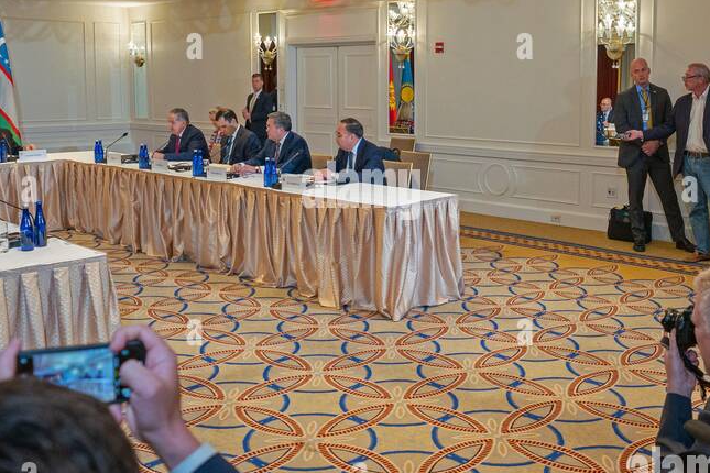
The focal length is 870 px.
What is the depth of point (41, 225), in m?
4.54
